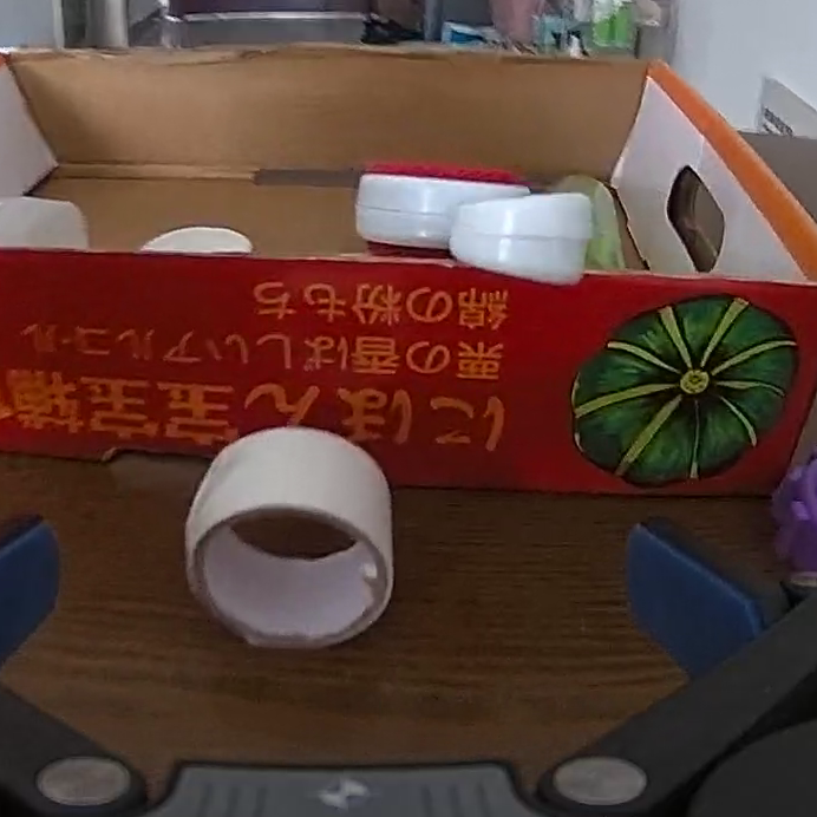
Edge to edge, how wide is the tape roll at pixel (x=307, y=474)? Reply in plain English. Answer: Probably around 4.2 cm.
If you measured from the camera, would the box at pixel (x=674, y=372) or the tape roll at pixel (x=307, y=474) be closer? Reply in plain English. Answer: Should be the tape roll.
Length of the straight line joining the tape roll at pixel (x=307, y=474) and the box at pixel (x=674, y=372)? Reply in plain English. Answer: Somewhere around 9.5 cm.
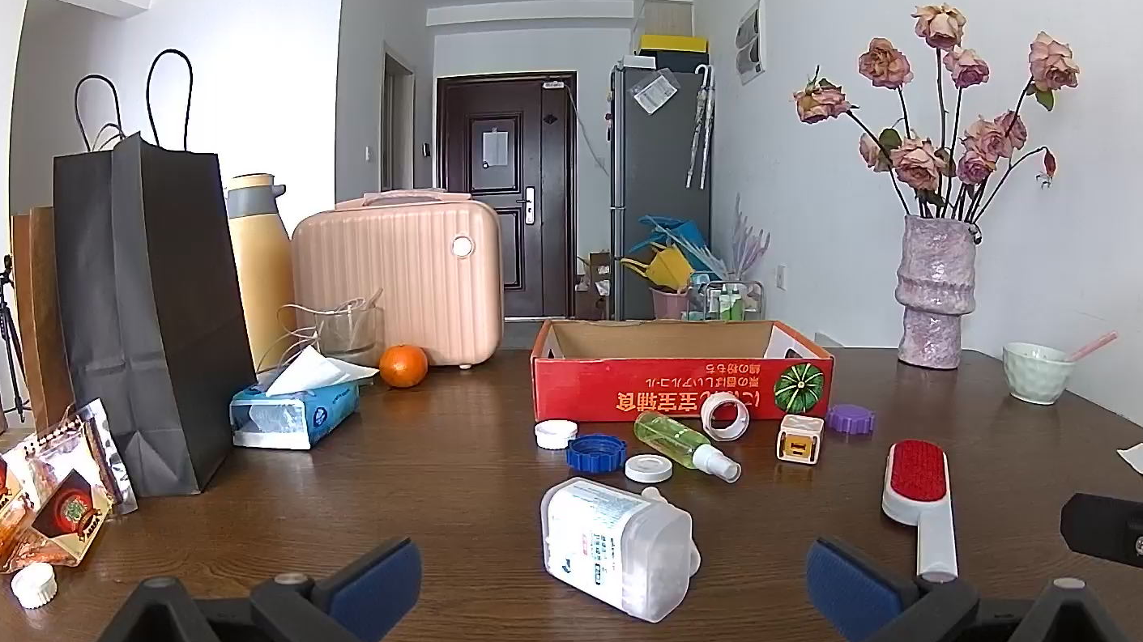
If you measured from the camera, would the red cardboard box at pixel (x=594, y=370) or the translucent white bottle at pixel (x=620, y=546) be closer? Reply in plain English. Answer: Should be the translucent white bottle.
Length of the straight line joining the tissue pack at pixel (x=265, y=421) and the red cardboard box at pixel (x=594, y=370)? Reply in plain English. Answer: Somewhere around 35.1 cm.
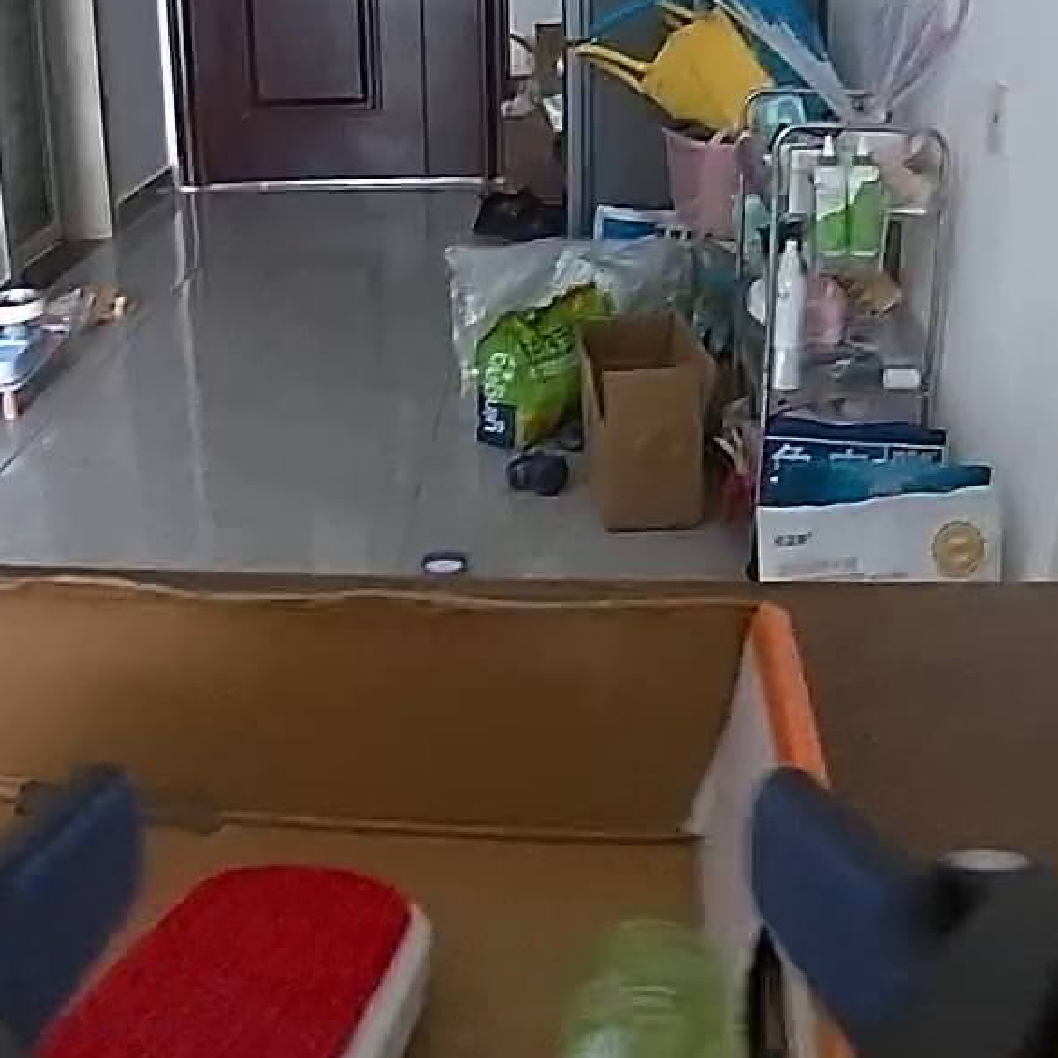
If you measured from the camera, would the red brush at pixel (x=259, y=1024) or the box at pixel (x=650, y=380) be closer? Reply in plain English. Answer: Should be the red brush.
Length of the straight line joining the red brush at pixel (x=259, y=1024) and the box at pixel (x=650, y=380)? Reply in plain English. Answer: Somewhere around 192.2 cm.
